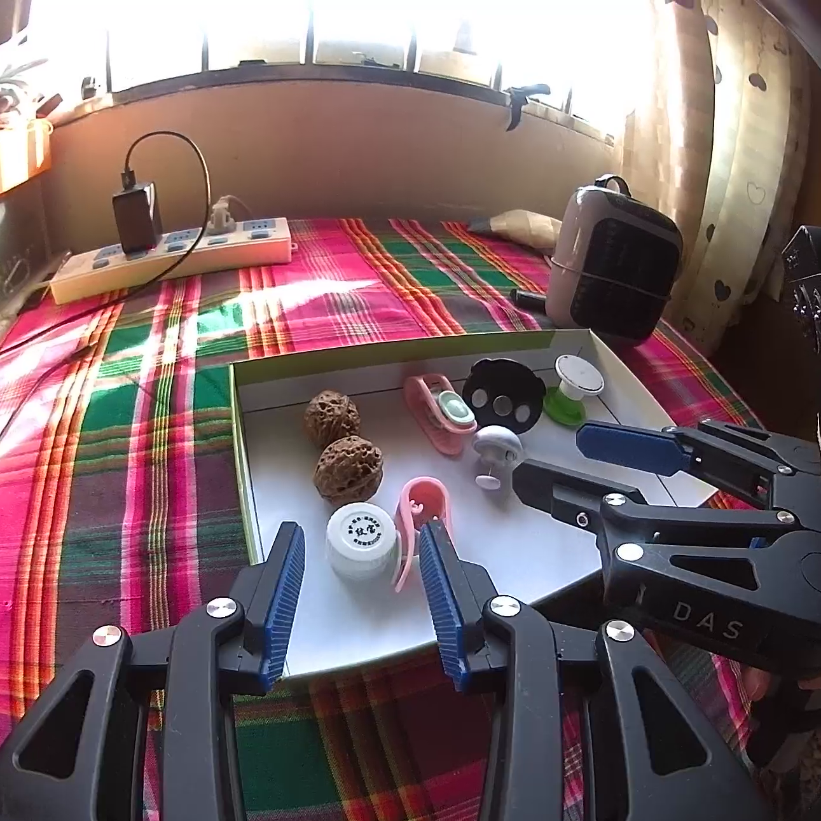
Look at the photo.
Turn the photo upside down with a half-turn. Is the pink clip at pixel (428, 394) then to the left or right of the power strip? Left.
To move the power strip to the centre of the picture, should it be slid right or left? Right.
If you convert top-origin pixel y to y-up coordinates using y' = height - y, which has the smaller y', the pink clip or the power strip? The pink clip.
